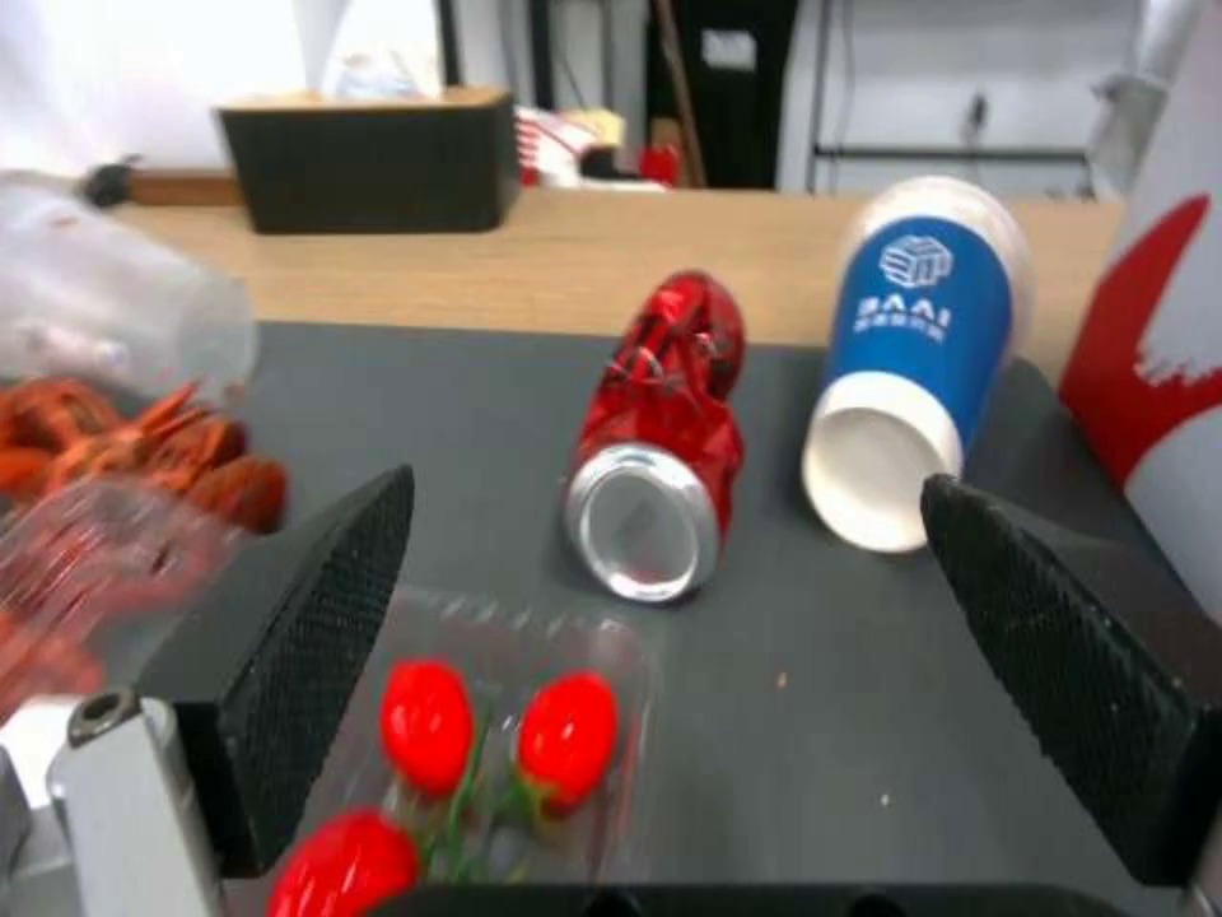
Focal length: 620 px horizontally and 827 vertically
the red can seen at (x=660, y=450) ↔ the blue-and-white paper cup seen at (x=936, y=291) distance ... 0.13 metres
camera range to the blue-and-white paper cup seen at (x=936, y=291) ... 0.25 metres
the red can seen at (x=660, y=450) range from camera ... 0.22 metres
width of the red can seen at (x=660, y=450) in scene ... 0.07 metres
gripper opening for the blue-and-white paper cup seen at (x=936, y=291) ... 0.07 metres
